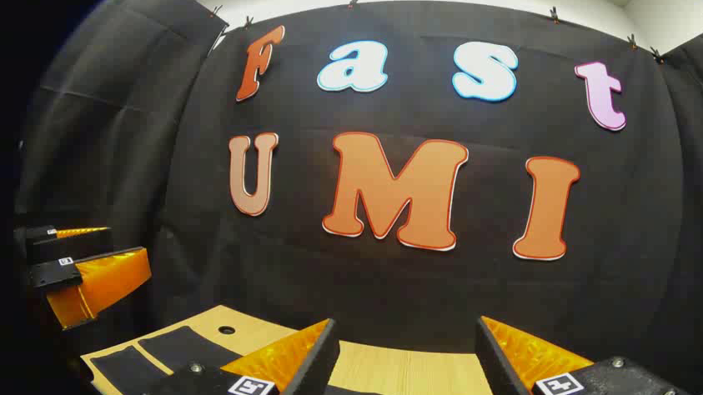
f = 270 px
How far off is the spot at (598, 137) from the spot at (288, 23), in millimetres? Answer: 1225 millimetres
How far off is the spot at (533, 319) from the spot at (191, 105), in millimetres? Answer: 1398 millimetres
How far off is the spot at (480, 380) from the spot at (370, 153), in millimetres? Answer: 748 millimetres
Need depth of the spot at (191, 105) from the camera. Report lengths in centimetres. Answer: 82.3 centimetres
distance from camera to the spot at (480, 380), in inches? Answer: 18.2 inches
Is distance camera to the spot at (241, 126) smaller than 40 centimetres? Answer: Nope
